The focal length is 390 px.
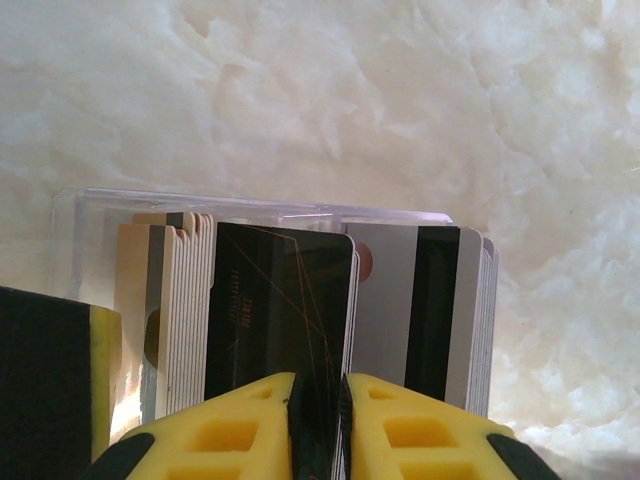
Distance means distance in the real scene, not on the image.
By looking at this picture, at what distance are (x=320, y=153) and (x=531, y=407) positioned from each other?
6.91 inches

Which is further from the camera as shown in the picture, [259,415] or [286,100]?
[286,100]

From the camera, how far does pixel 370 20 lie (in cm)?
17.2

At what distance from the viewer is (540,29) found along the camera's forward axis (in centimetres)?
20.3

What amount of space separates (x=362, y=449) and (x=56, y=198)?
0.133 meters

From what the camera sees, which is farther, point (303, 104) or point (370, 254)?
point (303, 104)

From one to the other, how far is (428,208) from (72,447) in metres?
0.158

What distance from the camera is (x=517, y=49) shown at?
198mm

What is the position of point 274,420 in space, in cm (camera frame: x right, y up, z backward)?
(-0.8, -3.1, -6.8)

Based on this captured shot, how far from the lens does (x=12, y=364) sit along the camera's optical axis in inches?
2.59

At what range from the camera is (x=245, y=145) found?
15.6 cm

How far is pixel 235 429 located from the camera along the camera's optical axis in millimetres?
71

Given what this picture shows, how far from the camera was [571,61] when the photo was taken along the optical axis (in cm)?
21.1

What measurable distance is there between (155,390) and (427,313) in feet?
0.238

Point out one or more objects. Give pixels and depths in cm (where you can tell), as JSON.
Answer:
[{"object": "small clear plastic tray", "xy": [250, 208]}, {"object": "glossy black plastic card", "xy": [275, 300], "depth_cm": 10.1}]

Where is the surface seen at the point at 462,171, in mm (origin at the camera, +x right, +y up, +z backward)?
(69, 35, -190)

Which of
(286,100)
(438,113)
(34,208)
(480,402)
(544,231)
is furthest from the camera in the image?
(544,231)

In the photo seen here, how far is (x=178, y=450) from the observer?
6.0 centimetres
